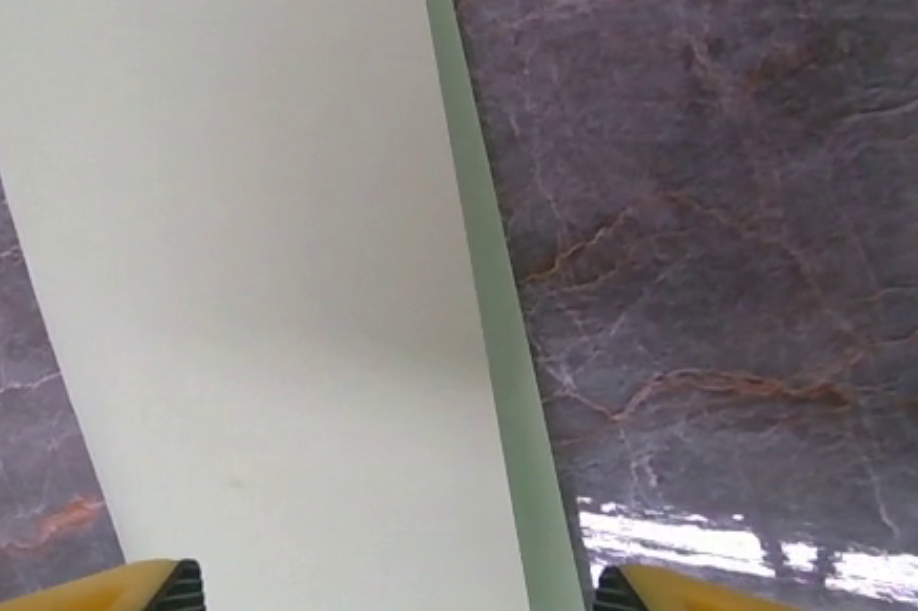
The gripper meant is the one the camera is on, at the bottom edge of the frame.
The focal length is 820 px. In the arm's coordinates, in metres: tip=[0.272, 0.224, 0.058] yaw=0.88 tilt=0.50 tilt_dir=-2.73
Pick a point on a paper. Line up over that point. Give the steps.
Paper: at (244, 257)
Going straight down, the gripper lands at: (518, 451)
Offset right in the image ≈ -0.051 m
Offset up in the image ≈ 0.027 m
Image right, in the arm's axes = (cos(yaw), sin(yaw)) = (cos(0.88), sin(0.88)) = (0.637, 0.771)
Image up, in the arm's axes = (-sin(yaw), cos(yaw)) = (-0.771, 0.637)
Move = offset right × image right + offset up × image up = -0.051 × (0.637, 0.771) + 0.027 × (-0.771, 0.637) = (-0.053, -0.022) m
Goal = tip + move = (0.272, 0.224) + (-0.053, -0.022) = (0.219, 0.202) m
Distance to move = √((-0.053)² + (-0.022)²) = 0.057 m
Lined up already (within 0.02 m)? 0.057 ≥ 0.02, so no
